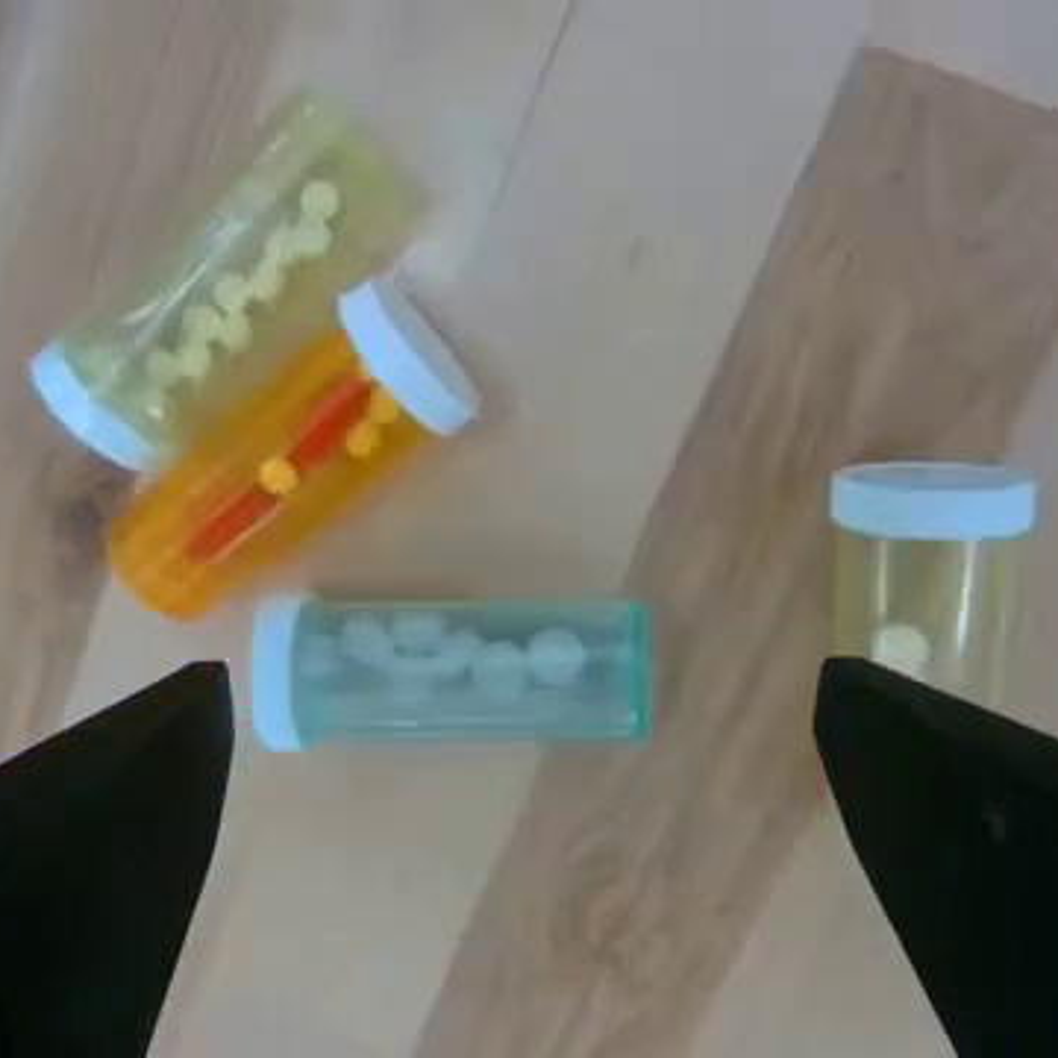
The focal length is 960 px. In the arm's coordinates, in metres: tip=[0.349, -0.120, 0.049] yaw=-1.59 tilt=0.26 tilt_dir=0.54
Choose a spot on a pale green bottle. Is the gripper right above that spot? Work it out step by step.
Pale green bottle: pixel (454, 674)
Where the gripper would land: (552, 611)
Error right in the image ≈ -0.016 m
Error up in the image ≈ -0.010 m
Image right, in the arm's axes = (cos(yaw), sin(yaw)) = (cos(-1.59), sin(-1.59)) = (-0.019, -1.000)
Image up, in the arm's axes = (-sin(yaw), cos(yaw)) = (1.000, -0.019)
Move = error right · image right + error up · image up = -0.016 · (-0.019, -1.000) + (-0.010) · (1.000, -0.019) = (-0.010, 0.016) m
Target = tip + move = (0.349, -0.120) + (-0.010, 0.016) = (0.339, -0.104) m
Distance to move = √((-0.010)² + 0.016²) = 0.019 m
Lined up (within 0.02 m)? 0.019 < 0.02, so yes
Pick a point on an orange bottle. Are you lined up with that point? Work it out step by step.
Orange bottle: pixel (286, 480)
Where the gripper would land: (552, 611)
Error right in the image ≈ -0.044 m
Error up in the image ≈ 0.022 m
Image right, in the arm's axes = (cos(yaw), sin(yaw)) = (cos(-1.59), sin(-1.59)) = (-0.019, -1.000)
Image up, in the arm's axes = (-sin(yaw), cos(yaw)) = (1.000, -0.019)
Move = error right · image right + error up · image up = -0.044 · (-0.019, -1.000) + 0.022 · (1.000, -0.019) = (0.023, 0.044) m
Target = tip + move = (0.349, -0.120) + (0.023, 0.044) = (0.372, -0.076) m
Distance to move = √(0.023² + 0.044²) = 0.050 m
Lined up (within 0.02 m)? 0.050 ≥ 0.02, so no
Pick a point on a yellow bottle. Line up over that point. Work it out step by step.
Yellow bottle: pixel (216, 286)
Where the gripper would land: (552, 611)
Error right in the image ≈ -0.057 m
Error up in the image ≈ 0.054 m
Image right, in the arm's axes = (cos(yaw), sin(yaw)) = (cos(-1.59), sin(-1.59)) = (-0.019, -1.000)
Image up, in the arm's axes = (-sin(yaw), cos(yaw)) = (1.000, -0.019)
Move = error right · image right + error up · image up = -0.057 · (-0.019, -1.000) + 0.054 · (1.000, -0.019) = (0.055, 0.056) m
Target = tip + move = (0.349, -0.120) + (0.055, 0.056) = (0.404, -0.064) m
Distance to move = √(0.055² + 0.056²) = 0.078 m
Lined up before the move (within 0.02 m)? 0.078 ≥ 0.02, so no
